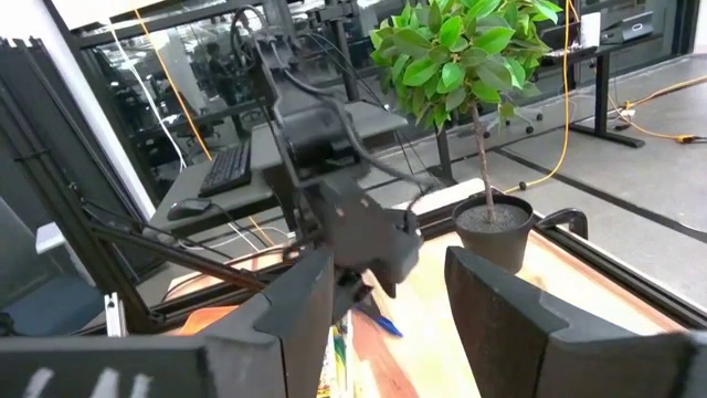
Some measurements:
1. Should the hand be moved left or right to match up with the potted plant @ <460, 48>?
Right, judging by the image.
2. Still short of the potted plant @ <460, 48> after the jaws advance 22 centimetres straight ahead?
Yes
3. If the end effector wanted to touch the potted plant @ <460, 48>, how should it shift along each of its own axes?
Go 9.4 centimetres right, 7.2 centimetres up and 31.5 centimetres forward.
